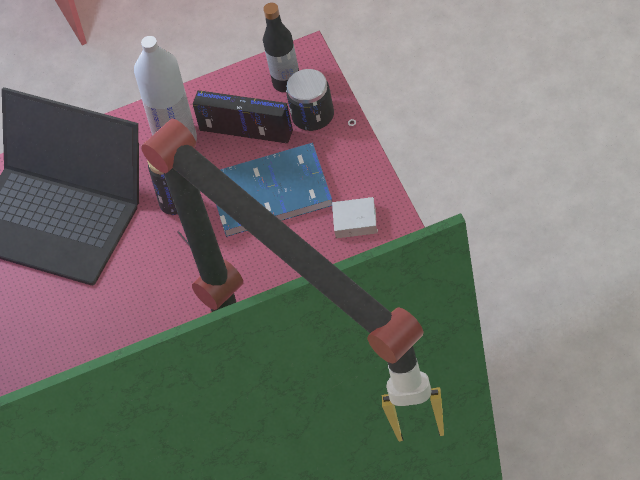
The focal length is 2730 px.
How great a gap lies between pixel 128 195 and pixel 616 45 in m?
1.731

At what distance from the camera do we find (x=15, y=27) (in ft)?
23.069

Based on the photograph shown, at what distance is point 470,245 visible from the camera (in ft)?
21.137

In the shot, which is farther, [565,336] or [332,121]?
[565,336]

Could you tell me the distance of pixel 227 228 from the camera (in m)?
5.403

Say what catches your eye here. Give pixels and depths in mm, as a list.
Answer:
- laptop [65,185]: 5532 mm
- jar [309,100]: 5469 mm

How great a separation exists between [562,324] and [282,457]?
115.7 cm

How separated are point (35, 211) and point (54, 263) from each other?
5.55 inches

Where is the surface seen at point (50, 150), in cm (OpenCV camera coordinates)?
(-54.3, -18.0, 550.4)

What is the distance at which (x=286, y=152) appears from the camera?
5.497 meters

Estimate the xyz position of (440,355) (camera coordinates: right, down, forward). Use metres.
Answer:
(0.233, 0.223, 5.276)

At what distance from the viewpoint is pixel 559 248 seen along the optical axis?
6405 mm

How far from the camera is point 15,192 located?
553.7cm

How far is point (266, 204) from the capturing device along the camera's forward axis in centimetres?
542.6

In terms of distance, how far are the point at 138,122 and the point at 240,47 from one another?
1.308 m

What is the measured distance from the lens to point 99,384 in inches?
194.15

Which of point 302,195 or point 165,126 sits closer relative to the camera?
point 165,126

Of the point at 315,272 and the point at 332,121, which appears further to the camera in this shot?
the point at 332,121
